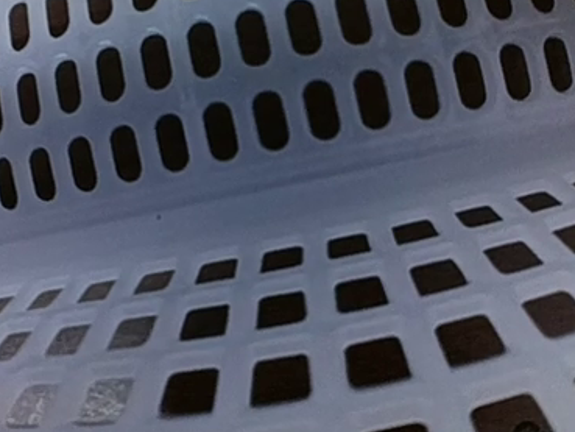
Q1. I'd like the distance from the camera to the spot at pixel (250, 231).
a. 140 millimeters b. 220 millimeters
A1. a.

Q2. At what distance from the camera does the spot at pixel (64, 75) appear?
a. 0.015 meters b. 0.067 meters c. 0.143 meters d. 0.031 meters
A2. c.

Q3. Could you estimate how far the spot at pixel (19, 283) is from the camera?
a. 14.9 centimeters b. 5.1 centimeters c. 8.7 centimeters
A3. a.

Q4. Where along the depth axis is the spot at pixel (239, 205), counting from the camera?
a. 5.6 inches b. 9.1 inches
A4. a.

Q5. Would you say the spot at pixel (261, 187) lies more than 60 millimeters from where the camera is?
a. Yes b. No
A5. a.

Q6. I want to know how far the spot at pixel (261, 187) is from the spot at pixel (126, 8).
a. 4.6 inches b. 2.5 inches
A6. b.

